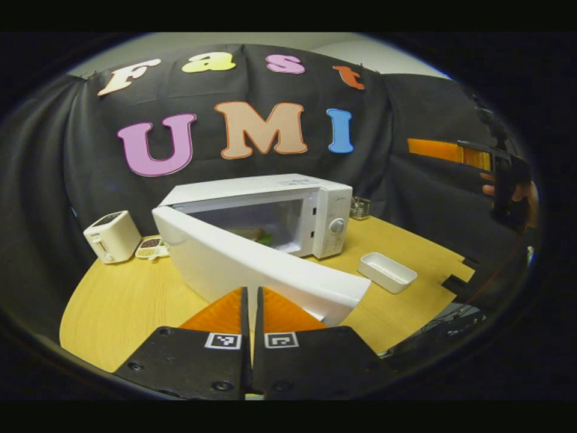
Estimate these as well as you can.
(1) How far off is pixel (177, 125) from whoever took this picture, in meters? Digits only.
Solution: 0.518
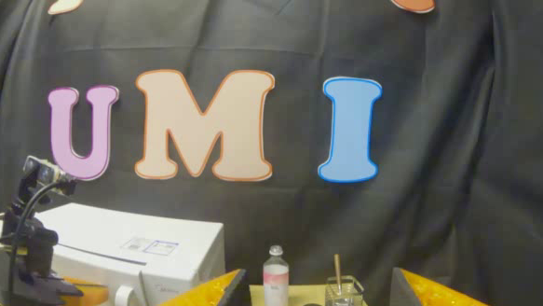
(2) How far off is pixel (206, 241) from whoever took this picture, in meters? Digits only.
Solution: 0.552
